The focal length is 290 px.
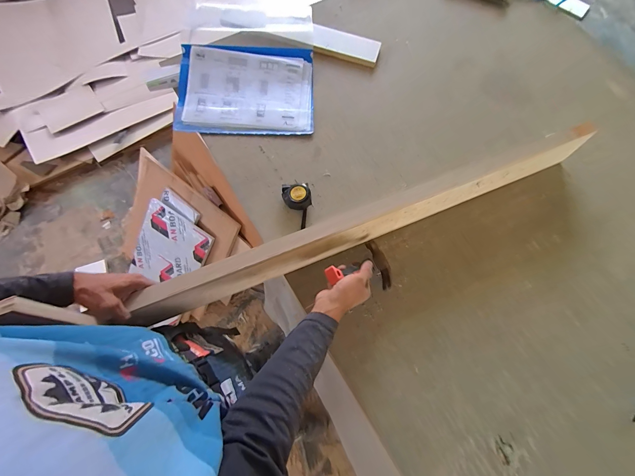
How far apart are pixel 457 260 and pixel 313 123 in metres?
0.487

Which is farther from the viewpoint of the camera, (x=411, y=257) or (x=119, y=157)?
(x=119, y=157)

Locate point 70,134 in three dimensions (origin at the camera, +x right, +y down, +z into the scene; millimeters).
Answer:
(-1263, -531, 1483)

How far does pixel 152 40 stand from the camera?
1.647m

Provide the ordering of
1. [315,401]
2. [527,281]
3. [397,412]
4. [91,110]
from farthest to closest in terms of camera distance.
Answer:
[91,110] → [315,401] → [527,281] → [397,412]

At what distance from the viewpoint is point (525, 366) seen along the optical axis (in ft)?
1.910

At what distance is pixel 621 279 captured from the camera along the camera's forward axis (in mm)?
657

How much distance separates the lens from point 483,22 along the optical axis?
2.903 ft

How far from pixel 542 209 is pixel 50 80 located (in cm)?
227.3

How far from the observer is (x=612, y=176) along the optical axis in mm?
758

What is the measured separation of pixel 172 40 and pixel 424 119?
1600mm

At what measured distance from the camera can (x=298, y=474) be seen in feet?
3.508

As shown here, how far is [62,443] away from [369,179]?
26.76 inches

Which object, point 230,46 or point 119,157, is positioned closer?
point 230,46

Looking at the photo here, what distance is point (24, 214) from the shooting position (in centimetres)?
140.0

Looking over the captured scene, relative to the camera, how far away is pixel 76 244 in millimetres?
1557

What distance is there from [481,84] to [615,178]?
1.413 feet

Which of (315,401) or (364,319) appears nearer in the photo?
(364,319)

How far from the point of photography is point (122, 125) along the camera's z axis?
1526 mm

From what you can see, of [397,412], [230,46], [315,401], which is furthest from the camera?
[315,401]

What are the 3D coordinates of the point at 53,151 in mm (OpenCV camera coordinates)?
(-1335, -436, 1468)

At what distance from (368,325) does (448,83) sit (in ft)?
2.356

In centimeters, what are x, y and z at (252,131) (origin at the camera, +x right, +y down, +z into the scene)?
(-16.6, -27.4, 74.5)
